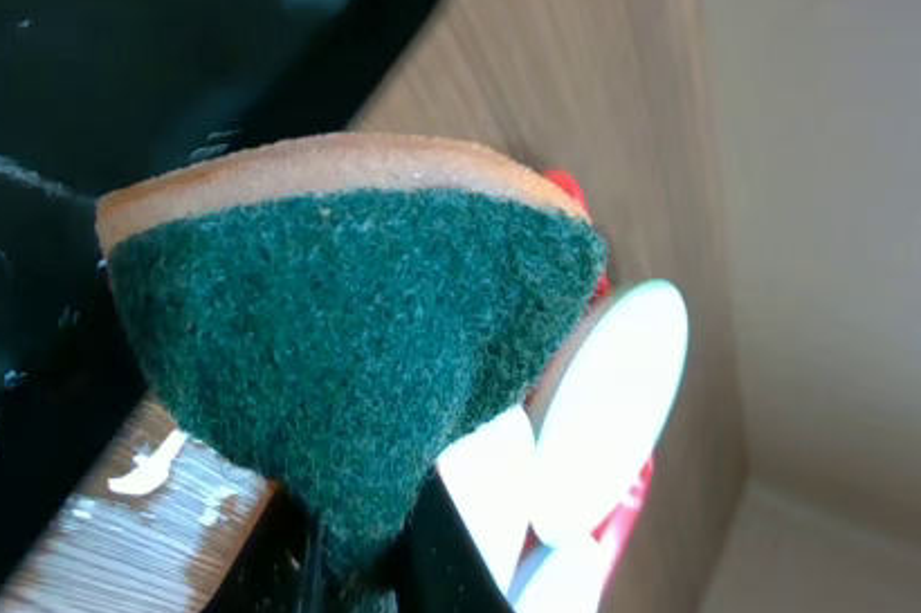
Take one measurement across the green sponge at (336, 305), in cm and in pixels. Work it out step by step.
Actual size ≈ 3.7 cm
Edge pixels: (207, 441), (449, 188)
Apparent size = sqrt((449 - 207)^2 + (441 - 188)^2) = 350 px
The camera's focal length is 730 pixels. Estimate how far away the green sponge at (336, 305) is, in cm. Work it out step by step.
Depth = focal length * actual size / apparent size = 730 * 3.7 / 350 = 7.7 cm
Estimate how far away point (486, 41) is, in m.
0.327
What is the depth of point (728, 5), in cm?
49.2
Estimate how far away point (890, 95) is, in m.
0.478
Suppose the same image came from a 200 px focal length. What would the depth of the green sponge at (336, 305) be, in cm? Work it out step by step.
Depth = focal length * actual size / apparent size = 200 * 3.7 / 350 = 2.1 cm
